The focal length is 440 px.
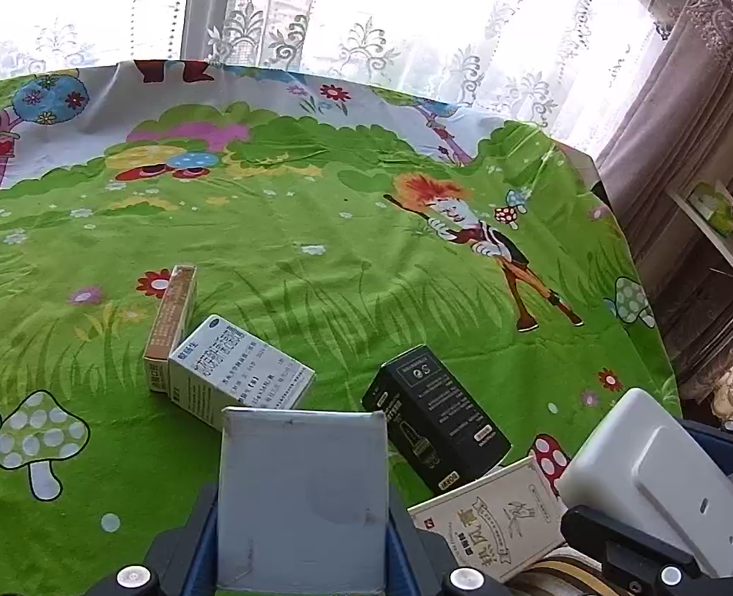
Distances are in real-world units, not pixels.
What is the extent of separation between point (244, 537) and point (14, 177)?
0.466 meters

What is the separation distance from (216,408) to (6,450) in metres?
0.125

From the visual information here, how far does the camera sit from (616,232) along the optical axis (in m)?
0.470

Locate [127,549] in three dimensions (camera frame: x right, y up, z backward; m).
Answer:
(-0.111, -0.116, -0.161)

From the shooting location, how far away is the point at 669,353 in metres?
1.449

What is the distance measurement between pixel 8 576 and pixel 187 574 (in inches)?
6.46

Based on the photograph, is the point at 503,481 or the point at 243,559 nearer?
the point at 243,559

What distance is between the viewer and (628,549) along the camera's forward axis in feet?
0.353

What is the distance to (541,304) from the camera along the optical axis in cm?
43.2

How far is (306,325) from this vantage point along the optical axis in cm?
30.3

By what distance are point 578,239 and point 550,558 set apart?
39.1 centimetres

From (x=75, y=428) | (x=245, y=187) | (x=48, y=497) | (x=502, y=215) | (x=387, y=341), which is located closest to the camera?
(x=48, y=497)

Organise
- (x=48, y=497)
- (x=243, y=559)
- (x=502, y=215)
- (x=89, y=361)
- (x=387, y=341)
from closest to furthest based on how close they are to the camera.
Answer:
(x=243, y=559), (x=48, y=497), (x=89, y=361), (x=387, y=341), (x=502, y=215)

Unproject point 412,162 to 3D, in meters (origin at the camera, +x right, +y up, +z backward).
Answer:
(0.065, 0.183, -0.573)

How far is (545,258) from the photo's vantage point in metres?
0.501

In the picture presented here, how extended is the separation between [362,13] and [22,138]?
517 millimetres

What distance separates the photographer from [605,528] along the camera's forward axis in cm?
11.4

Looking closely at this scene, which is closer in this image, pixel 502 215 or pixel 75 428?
pixel 75 428

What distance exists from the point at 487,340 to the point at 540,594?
0.699 feet

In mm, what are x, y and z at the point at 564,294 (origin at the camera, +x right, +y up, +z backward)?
(225, 11, -466)

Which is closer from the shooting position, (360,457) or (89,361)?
(360,457)

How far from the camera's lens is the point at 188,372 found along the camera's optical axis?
0.204 meters

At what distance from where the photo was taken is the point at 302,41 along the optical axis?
582 mm
